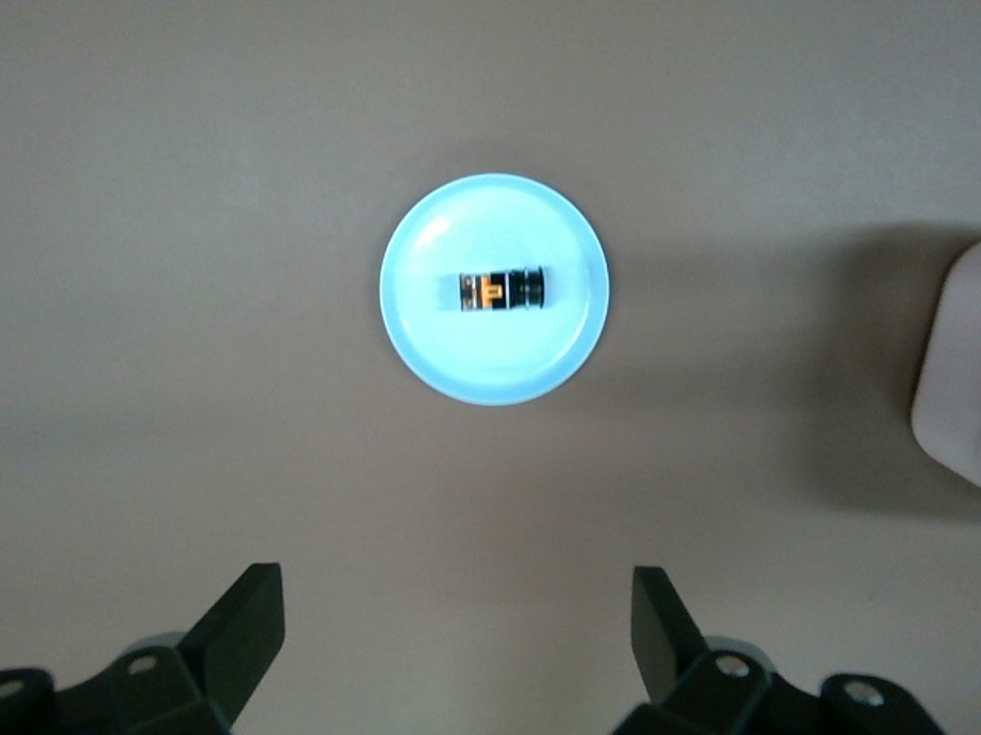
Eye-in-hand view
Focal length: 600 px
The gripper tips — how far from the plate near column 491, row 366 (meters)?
About 0.349 m.
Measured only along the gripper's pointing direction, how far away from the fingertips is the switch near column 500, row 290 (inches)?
12.0 in or so.
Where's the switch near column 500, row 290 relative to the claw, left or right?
The answer is right.
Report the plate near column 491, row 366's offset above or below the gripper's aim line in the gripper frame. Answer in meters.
Move the gripper 0.038 m up.
